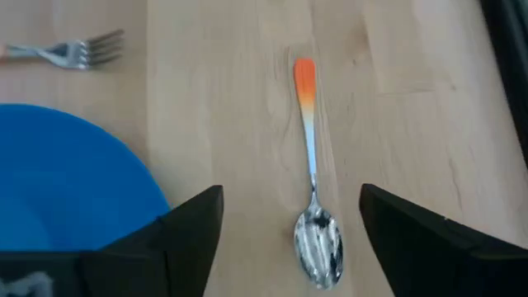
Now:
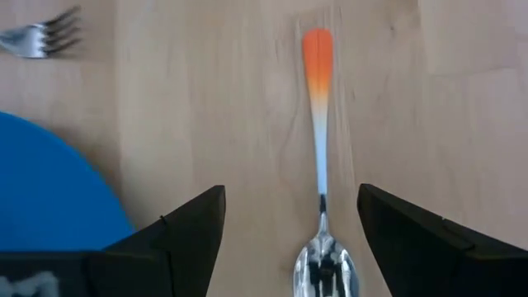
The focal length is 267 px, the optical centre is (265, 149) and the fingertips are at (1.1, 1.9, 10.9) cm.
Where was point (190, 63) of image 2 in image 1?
[209, 78]
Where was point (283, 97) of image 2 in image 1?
[280, 106]
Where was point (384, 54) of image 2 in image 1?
[350, 79]
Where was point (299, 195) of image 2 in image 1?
[294, 176]
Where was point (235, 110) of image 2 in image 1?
[244, 114]
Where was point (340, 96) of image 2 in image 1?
[321, 108]
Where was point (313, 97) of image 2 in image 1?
[303, 107]
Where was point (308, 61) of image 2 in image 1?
[298, 81]
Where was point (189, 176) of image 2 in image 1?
[206, 163]
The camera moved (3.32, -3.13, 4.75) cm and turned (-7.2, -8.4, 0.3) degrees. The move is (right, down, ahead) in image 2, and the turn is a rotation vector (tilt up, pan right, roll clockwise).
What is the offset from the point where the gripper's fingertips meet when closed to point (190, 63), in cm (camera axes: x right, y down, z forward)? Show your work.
In image 1: (209, 78)
Lens distortion: small
Without the rotation = (209, 78) rotated by (7.2, 8.4, -0.3) degrees = (247, 43)
Parallax in x = 247 - 190 = 57 px
Pixels from centre = 247 - 265 = -18 px
Depth = (focal length × move right - pixels from centre × move ahead) / parallax = (267 × 3.32 - (-18) × 4.75) / 57 = (886.44 - (-85.5)) / 57 = 971.94 / 57 = 17.1 cm
Right of the camera = (x - centre x) × depth / focal length = (190 - 265) × 17.1 / 267 = -4.8 cm
Down from the camera = (y - centre y) × depth / focal length = (63 - 149) × 17.1 / 267 = -5.5 cm
From the fingertips = (right, down, depth) - fingertips = (-4.8, -5.5, 17.1) - (1.1, 1.9, 10.9) = (-5.9, -7.4, 6.2) cm
Between the fingers? no
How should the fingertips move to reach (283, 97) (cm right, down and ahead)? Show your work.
In image 1: (280, 106)
Lens distortion: small
Without the rotation = (280, 106) rotated by (7.2, 8.4, -0.3) degrees = (321, 69)
Parallax in x = 321 - 283 = 38 px
Pixels from centre = 321 - 265 = 56 px
Depth = (focal length × move right - pixels from centre × move ahead) / parallax = (267 × 3.32 - 56 × 4.75) / 38 = (886.44 - 266) / 38 = 620.44 / 38 = 16.3 cm
Right of the camera = (x - centre x) × depth / focal length = (283 - 265) × 16.3 / 267 = 1.1 cm
Down from the camera = (y - centre y) × depth / focal length = (97 - 149) × 16.3 / 267 = -3.2 cm
From the fingertips = (right, down, depth) - fingertips = (1.1, -3.2, 16.3) - (1.1, 1.9, 10.9) = (0.0, -5.1, 5.4) cm
Between the fingers? no
